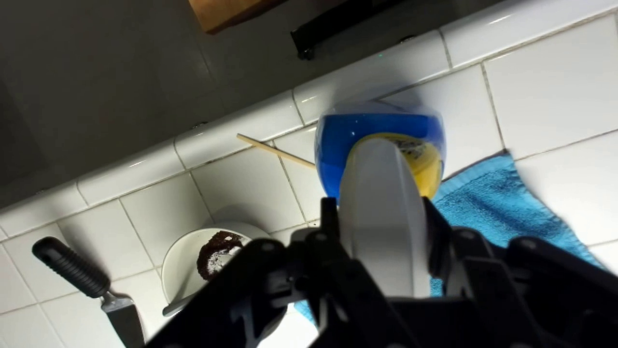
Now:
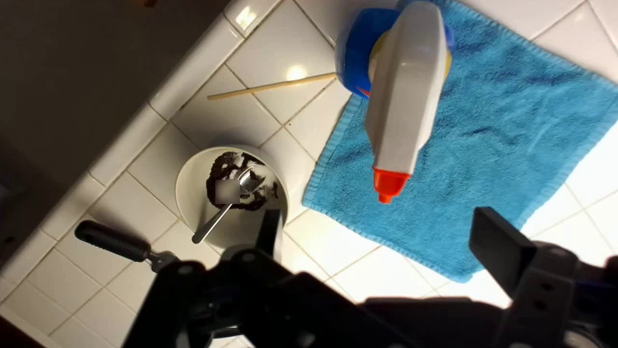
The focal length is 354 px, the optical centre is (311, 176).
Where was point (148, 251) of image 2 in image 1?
[106, 289]
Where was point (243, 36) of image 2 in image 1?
[303, 123]
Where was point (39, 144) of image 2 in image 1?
[32, 90]
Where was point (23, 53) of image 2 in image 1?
out of view
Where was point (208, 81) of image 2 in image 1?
[247, 149]
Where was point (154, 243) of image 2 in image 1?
[116, 282]
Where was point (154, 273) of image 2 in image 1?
[104, 314]
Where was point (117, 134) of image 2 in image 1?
[126, 160]
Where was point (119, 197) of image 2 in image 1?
[99, 222]
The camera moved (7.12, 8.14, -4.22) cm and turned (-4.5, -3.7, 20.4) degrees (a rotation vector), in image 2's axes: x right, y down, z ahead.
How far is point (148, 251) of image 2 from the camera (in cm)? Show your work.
Match in image 1: (106, 289)
Lens distortion: small
With the camera's turn undone = (106, 289) rotated by (4.5, 3.7, -20.4) degrees = (184, 313)
Disparity in y = 313 - 251 = 62 px
Pixels from centre = 313 - 176 = 137 px
Depth = (focal length * move down - pixels from centre * move ahead) / disparity = (354 * 8.14 - 137 * (-4.22)) / 62 = (2881.56 - (-578.14)) / 62 = 3459.7 / 62 = 55.8 cm
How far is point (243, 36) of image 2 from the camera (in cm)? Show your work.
Match in image 1: (303, 123)
Lens distortion: small
With the camera's turn undone = (303, 123) rotated by (4.5, 3.7, -20.4) degrees = (302, 97)
Disparity in y = 97 - 36 = 61 px
Pixels from centre = 97 - 176 = -79 px
Depth = (focal length * move down - pixels from centre * move ahead) / disparity = (354 * 8.14 - (-79) * (-4.22)) / 61 = (2881.56 - 333.38) / 61 = 2548.18 / 61 = 41.8 cm
